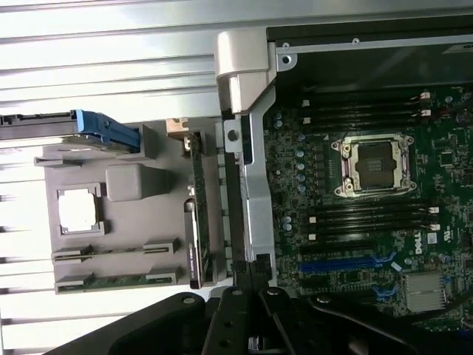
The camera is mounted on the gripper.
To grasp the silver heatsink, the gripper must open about 0.044 m.
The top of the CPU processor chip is 0.022 m above the table.
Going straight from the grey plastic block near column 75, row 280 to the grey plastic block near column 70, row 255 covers 0.031 m.
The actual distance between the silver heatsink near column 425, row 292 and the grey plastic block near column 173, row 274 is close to 0.306 m.
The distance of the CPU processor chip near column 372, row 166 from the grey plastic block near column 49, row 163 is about 0.378 m.
